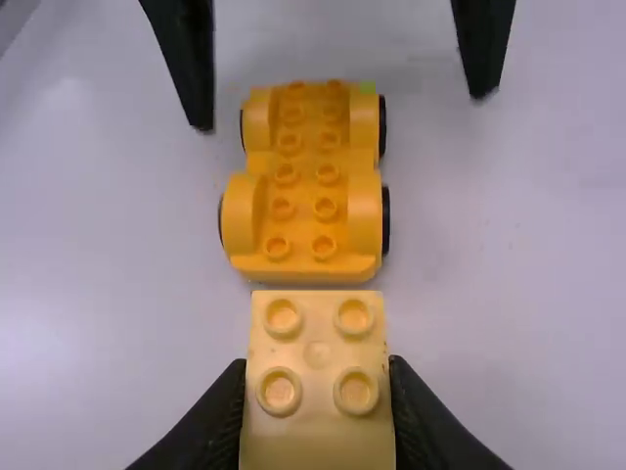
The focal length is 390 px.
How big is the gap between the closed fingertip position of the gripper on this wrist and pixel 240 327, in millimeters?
57

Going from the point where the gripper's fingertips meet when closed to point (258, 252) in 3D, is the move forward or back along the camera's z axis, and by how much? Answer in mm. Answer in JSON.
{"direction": "forward", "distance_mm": 40}

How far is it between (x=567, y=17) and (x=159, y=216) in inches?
9.57

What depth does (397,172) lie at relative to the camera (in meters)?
0.172

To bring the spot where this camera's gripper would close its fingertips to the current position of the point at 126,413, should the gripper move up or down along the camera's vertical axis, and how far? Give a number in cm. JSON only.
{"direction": "down", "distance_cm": 2.6}

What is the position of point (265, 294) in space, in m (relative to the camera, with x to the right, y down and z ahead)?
(-0.012, 0.013, 0.092)

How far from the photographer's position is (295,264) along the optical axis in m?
0.131

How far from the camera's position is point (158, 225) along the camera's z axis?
0.565ft

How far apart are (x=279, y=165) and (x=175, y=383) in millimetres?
89

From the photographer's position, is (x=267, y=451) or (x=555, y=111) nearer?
(x=267, y=451)

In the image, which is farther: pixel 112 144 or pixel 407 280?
pixel 112 144

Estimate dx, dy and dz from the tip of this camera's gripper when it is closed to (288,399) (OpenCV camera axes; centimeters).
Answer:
(-0.6, -0.1, -1.4)

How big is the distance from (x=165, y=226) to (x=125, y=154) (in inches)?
2.19

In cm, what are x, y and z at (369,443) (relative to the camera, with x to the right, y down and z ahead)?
(1.1, 4.1, 7.7)

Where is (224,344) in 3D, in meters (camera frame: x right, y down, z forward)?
(-0.033, 0.039, 0.142)

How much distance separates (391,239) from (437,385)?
0.057 meters

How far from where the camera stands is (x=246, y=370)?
84mm

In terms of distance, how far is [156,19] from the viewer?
0.116 meters

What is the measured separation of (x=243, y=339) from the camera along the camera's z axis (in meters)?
0.142

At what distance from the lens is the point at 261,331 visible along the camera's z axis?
8.8 cm

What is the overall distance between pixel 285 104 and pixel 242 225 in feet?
0.215

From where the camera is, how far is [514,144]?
0.172 meters

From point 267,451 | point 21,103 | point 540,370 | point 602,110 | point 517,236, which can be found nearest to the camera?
point 267,451

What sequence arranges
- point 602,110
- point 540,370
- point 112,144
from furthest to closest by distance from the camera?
point 112,144 → point 602,110 → point 540,370

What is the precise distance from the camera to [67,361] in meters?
0.145

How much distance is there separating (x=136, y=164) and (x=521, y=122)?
188 millimetres

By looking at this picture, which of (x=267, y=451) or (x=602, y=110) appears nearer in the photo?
(x=267, y=451)
